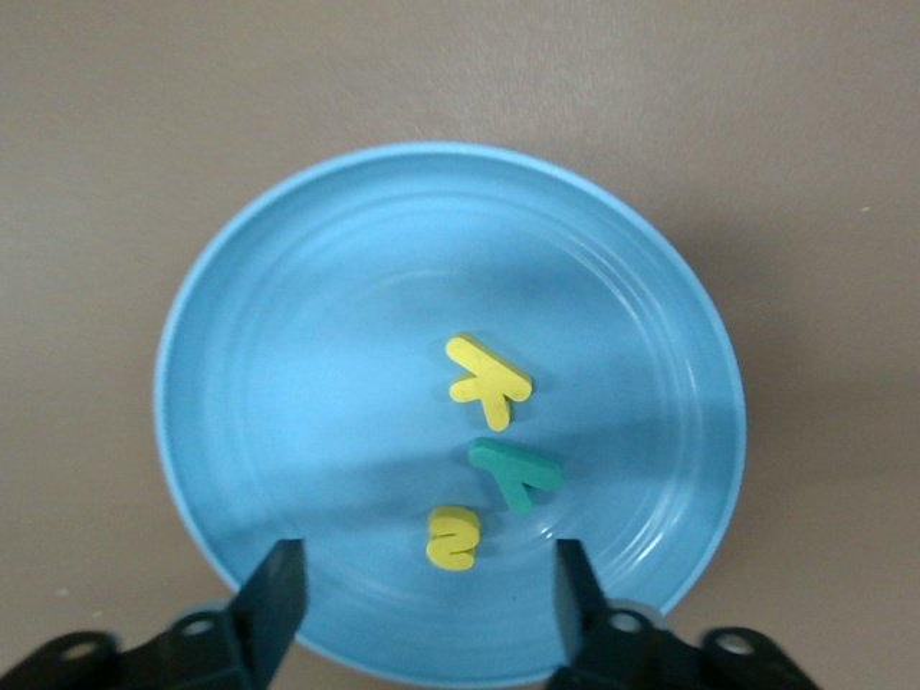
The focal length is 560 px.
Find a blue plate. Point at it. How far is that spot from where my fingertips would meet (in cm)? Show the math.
Where the fingertips would meet: at (429, 562), depth ≈ 16.4 cm
Blue plate: at (311, 424), depth ≈ 20.6 cm
Forward = object depth − fingertip depth = 20.6 − 16.4 = 4.2 cm
Right of the fingertips ≈ -4.6 cm
Down from the fingertips ≈ -3.5 cm
Distance = √(forward² + right² + down²) = √(4.2² + (-4.6)² + (-3.5)²) = 7.1 cm
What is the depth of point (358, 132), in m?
0.185
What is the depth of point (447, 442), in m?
0.204
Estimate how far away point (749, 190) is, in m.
0.177
